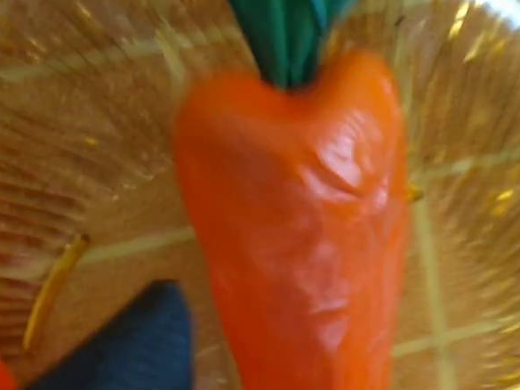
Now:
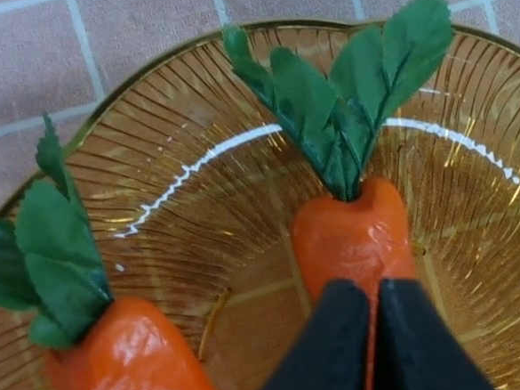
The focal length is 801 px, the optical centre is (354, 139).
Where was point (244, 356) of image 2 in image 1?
hidden
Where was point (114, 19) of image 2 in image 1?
out of view
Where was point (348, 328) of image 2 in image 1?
on the gripper
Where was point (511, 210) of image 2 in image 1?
out of view
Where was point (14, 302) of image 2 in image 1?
out of view
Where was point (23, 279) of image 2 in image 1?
out of view
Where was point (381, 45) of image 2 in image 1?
out of view
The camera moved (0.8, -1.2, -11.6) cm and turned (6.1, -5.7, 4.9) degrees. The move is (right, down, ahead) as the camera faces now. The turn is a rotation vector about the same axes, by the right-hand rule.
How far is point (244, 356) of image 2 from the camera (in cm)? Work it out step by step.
Same point in image 1: hidden, so can't triangulate
Depth by eye ≈ 28.1 cm
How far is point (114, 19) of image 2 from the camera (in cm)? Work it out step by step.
Same point in image 1: out of view, so can't triangulate
Depth by eye ≈ 27.6 cm
